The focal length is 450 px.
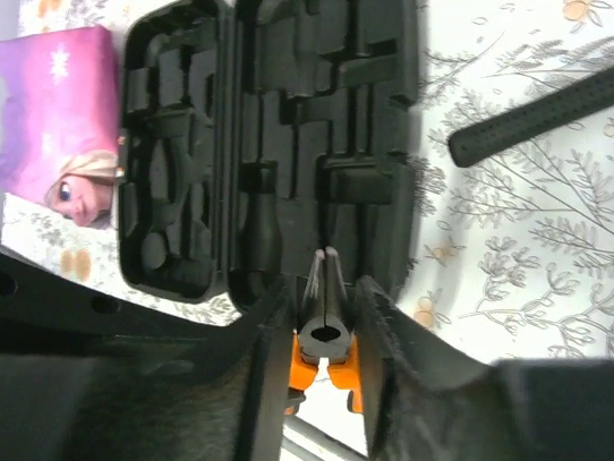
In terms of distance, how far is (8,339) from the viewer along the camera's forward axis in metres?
0.145

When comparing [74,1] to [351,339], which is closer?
[351,339]

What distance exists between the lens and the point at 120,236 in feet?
1.419

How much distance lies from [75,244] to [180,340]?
450 millimetres

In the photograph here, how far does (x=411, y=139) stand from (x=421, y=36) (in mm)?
66

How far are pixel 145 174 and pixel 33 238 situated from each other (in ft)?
1.022

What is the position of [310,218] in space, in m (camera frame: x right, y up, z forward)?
(0.003, 0.008, 0.301)

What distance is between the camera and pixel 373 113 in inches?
10.77

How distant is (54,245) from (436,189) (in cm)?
51.9

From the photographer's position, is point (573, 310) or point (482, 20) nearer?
point (573, 310)

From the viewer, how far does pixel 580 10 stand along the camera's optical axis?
22.4cm

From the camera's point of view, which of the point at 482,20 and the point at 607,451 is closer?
the point at 607,451

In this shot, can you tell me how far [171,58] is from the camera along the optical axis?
1.286ft

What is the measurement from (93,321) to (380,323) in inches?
4.28

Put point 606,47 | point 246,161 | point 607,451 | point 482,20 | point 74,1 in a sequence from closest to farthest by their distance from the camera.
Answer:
point 607,451, point 606,47, point 482,20, point 246,161, point 74,1

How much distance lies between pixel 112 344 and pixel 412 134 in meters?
0.211

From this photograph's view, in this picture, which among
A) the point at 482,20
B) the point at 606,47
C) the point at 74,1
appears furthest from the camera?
the point at 74,1

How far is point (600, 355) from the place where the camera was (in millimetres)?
220

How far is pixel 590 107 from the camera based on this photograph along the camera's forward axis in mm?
211

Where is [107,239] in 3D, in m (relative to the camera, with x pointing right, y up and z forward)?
(-0.226, -0.010, 0.511)

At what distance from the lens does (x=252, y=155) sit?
0.335 meters

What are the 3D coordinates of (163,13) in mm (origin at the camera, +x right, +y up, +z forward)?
(-125, 190, 388)

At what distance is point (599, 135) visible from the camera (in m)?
0.220
